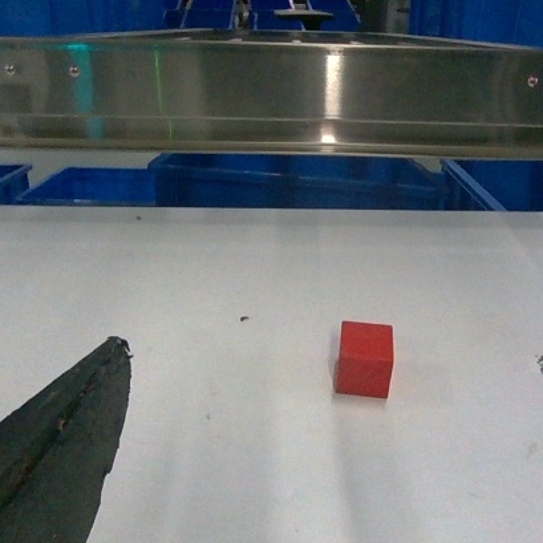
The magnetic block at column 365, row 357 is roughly 3.3 centimetres across.
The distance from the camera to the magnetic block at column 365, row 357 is 32.9 centimetres.
